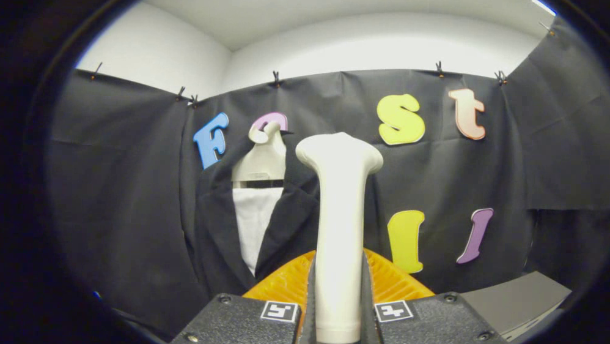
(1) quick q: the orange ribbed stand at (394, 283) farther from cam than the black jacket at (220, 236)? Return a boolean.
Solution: false
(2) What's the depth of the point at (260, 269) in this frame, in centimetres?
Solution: approx. 30.3 centimetres
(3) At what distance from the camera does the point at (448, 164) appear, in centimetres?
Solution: approx. 58.7 centimetres
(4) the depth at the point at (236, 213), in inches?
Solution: approx. 14.3 inches
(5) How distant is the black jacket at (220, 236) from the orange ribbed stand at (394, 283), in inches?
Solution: approx. 13.5 inches
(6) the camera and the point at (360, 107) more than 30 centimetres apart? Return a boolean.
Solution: true
